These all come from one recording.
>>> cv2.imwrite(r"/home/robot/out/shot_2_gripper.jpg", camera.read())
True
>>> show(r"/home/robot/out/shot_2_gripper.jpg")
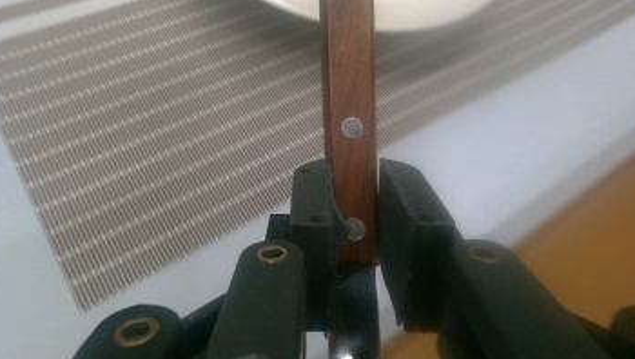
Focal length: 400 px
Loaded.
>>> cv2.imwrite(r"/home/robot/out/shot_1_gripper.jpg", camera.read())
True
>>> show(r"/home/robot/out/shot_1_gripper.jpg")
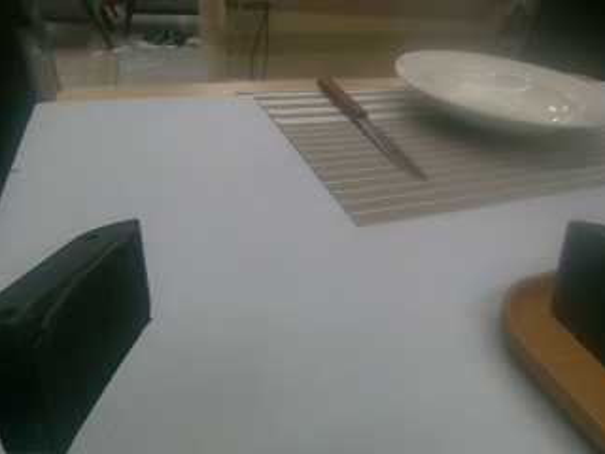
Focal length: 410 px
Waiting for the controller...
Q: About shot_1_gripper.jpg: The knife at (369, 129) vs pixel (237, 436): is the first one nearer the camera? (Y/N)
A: N
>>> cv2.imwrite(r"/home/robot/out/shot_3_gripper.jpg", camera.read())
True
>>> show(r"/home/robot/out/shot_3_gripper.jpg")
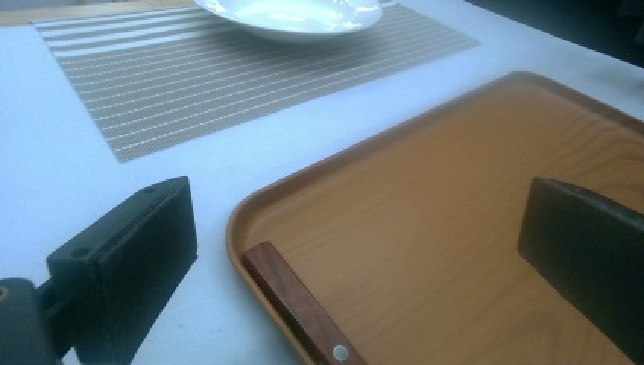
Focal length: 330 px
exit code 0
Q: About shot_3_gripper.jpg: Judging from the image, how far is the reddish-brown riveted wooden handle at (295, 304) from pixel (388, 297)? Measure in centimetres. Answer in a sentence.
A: The vector from the reddish-brown riveted wooden handle at (295, 304) to pixel (388, 297) has a length of 5.1 centimetres.
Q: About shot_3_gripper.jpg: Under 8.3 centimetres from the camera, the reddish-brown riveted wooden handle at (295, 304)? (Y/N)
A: N
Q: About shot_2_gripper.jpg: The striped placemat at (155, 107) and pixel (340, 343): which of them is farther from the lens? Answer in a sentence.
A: As for the striped placemat at (155, 107) and pixel (340, 343), the farther away is the striped placemat at (155, 107).
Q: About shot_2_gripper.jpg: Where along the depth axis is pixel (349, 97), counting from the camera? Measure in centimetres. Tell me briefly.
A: Along the camera's viewing axis, pixel (349, 97) is 10.1 centimetres out.
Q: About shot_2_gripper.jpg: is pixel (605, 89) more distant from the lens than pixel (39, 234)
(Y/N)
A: Y
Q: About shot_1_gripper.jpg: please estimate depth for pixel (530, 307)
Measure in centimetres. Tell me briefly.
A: Measured from the camera, pixel (530, 307) is 20.0 centimetres away.
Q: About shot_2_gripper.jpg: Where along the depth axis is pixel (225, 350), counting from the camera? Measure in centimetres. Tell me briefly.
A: Pixel (225, 350) has a depth from the camera of 5.2 centimetres.
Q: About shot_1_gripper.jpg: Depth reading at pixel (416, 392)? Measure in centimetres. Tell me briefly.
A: The image puts pixel (416, 392) at a depth of 16.2 centimetres.
